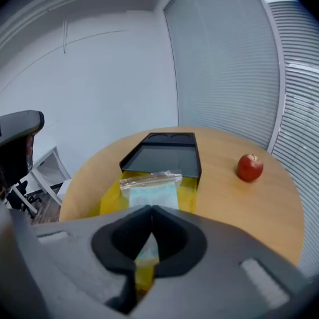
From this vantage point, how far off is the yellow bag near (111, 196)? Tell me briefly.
Close to 21 cm.
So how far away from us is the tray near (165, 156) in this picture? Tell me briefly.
29 cm, roughly.
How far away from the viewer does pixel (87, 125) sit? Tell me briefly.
About 99 cm from the camera.
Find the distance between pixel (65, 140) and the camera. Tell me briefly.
That's 93 cm.
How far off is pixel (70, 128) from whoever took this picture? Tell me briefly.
Depth: 90 cm.
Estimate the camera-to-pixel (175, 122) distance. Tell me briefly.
Somewhere near 134 cm.
